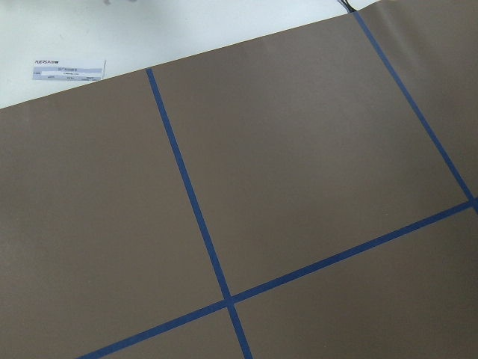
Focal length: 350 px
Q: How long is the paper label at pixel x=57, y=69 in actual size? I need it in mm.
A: It's about 140 mm long.
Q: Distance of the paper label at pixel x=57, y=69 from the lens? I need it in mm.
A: Maybe 698 mm.
